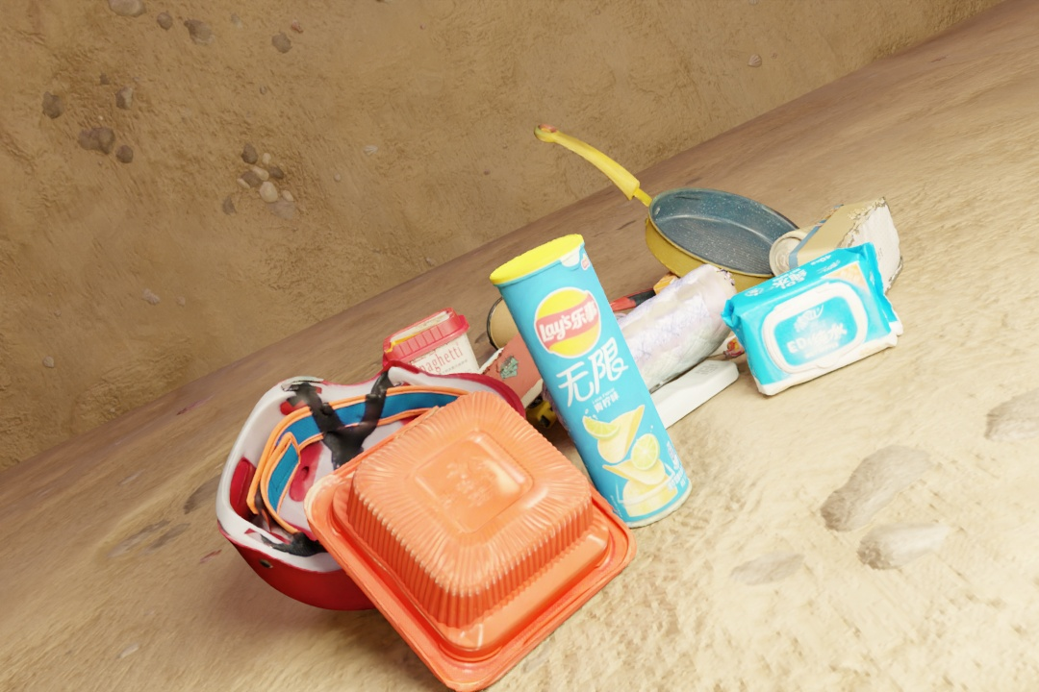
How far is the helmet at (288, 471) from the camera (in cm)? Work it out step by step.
Opposite edges: (479, 373), (299, 602)
True size across the view: about 23.8 cm
Size in the image = sqrt((479 - 299)^2 + (602 - 373)^2) = 291 px
Focal length: about 880 px
Distance from the camera = focal length * true size / size in the image = 880 * 23.8 / 291 = 72.0 cm
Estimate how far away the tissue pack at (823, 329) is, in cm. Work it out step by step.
Opposite edges: (722, 319), (876, 256)
True size across the view: about 14.3 cm
Size in the image = sqrt((876 - 722)^2 + (319 - 256)^2) = 166 px
Distance from the camera = focal length * true size / size in the image = 880 * 14.3 / 166 = 75.8 cm
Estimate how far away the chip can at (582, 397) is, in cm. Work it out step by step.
Opposite edges: (530, 249), (663, 518)
True size across the view: about 22.0 cm
Size in the image = sqrt((663 - 530)^2 + (518 - 249)^2) = 300 px
Distance from the camera = focal length * true size / size in the image = 880 * 22.0 / 300 = 64.5 cm
